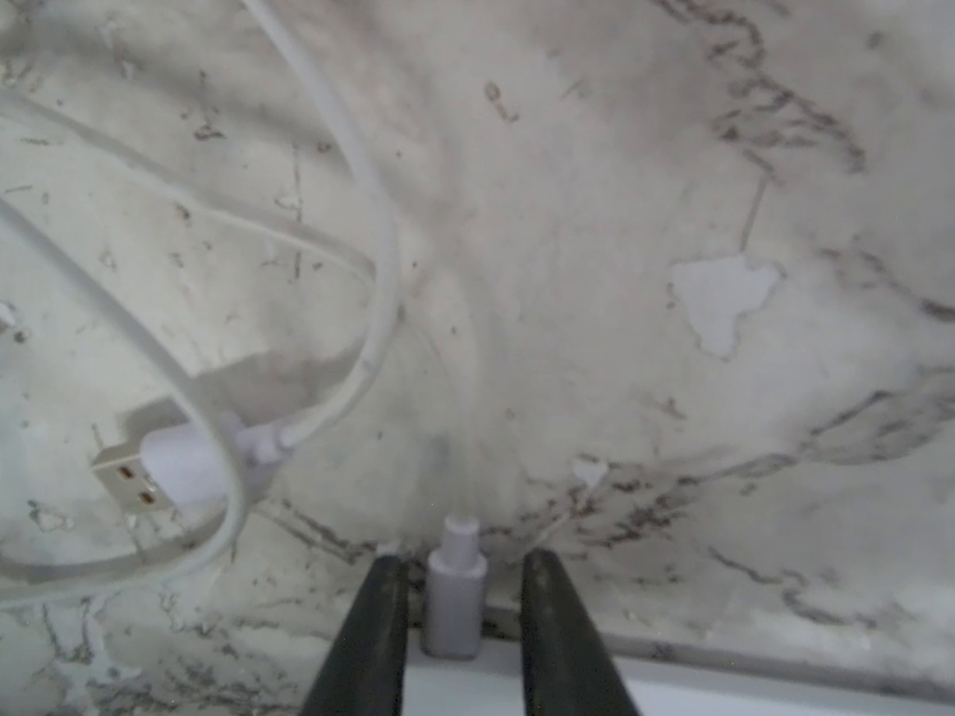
Looking at the plug, how wide is it?
1.0 centimetres.

